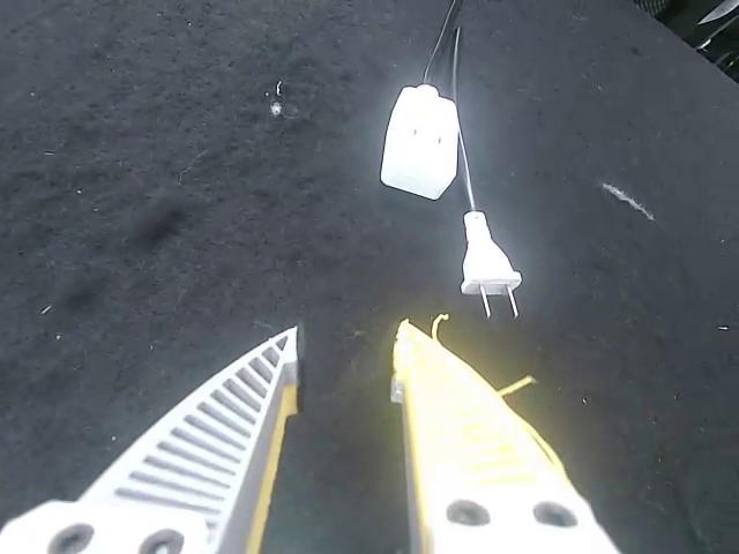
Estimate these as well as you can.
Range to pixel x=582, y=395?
approx. 22.2 cm
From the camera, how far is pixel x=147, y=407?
approx. 17.5 cm
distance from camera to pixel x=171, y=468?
approx. 8.6 cm
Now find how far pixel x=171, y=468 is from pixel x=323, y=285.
approx. 13.0 cm
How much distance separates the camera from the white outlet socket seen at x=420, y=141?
approx. 23.2 cm
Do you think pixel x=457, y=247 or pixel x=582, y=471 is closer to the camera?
pixel x=582, y=471
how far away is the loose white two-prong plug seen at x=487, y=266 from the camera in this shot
approx. 22.3 cm
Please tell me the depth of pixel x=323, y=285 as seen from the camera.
approx. 21.3 cm
